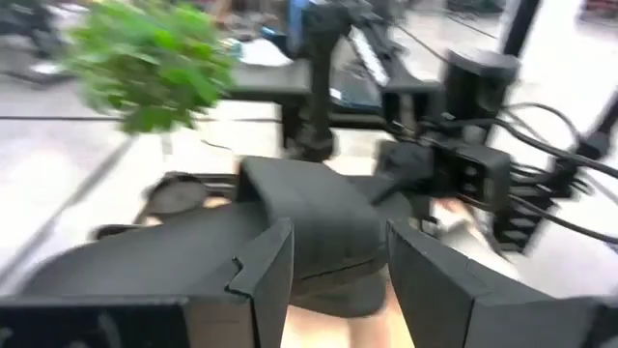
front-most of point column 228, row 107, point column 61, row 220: Point column 61, row 220.
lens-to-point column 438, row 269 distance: 6.9 cm.
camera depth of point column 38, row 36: 349.8 cm.
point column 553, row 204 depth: 74.3 cm.
